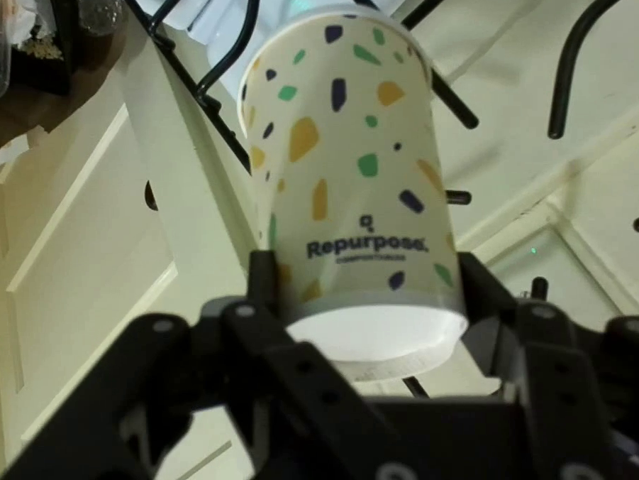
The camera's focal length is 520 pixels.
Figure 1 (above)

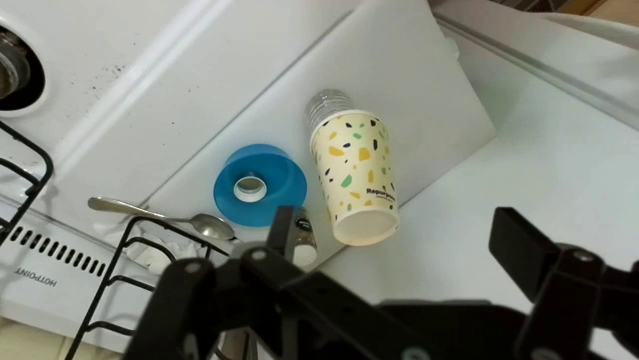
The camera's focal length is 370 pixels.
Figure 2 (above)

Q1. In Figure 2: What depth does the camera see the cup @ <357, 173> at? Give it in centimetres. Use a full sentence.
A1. Along the camera's viewing axis, the cup @ <357, 173> is 33.0 cm out.

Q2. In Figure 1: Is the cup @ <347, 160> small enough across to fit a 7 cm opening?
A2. yes

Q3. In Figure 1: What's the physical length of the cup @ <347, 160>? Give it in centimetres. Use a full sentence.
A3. The maximum extent of the cup @ <347, 160> is roughly 12.8 cm.

